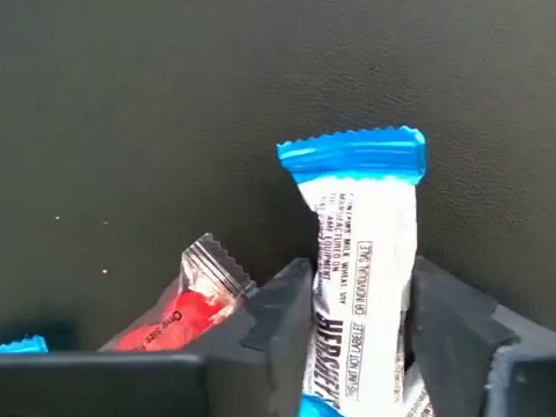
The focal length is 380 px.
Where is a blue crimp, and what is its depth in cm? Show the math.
Pixel: (378, 154)
Edge pixels: (278, 155), (424, 155)
Size in pixels = 424 - 278 = 146 px
True size ≈ 3.3 cm
Distance = focal length × true size / size in pixels = 380 × 3.3 / 146 = 8.6 cm
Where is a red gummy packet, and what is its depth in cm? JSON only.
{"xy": [210, 289], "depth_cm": 10.3}
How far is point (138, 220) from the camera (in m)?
0.106
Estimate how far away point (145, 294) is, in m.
0.113
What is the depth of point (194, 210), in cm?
10.4
